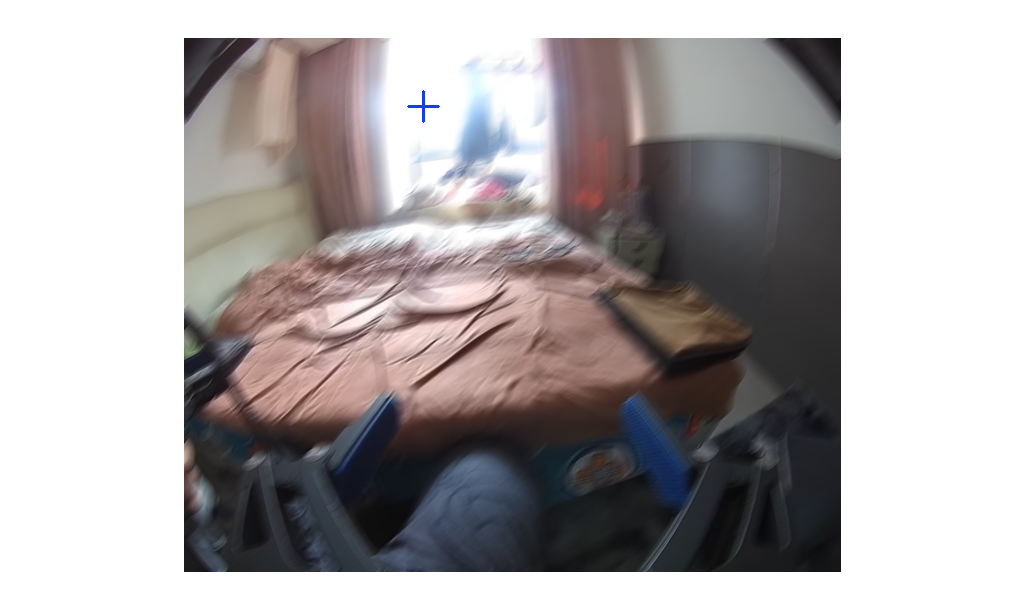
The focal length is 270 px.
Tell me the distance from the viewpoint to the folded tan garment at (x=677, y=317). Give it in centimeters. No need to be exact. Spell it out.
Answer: Fifty centimetres
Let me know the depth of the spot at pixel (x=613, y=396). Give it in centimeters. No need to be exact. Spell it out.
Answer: Thirty-nine centimetres
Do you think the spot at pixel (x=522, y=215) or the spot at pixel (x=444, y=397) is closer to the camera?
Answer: The spot at pixel (x=444, y=397)
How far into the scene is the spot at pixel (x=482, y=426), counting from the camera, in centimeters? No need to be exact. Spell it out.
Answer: Thirty-seven centimetres
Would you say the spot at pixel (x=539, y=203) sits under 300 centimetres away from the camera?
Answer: Yep
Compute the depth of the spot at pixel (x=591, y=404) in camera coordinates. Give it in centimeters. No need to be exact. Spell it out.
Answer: Thirty-eight centimetres
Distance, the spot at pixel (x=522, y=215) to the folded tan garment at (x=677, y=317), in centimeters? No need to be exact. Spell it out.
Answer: One hundred thirty-eight centimetres
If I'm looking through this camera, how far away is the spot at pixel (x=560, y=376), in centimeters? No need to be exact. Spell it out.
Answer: Forty-two centimetres
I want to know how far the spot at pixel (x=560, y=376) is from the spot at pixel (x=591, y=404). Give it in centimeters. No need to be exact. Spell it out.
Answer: Seven centimetres
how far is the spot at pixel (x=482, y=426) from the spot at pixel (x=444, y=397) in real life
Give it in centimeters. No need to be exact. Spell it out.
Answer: Eight centimetres
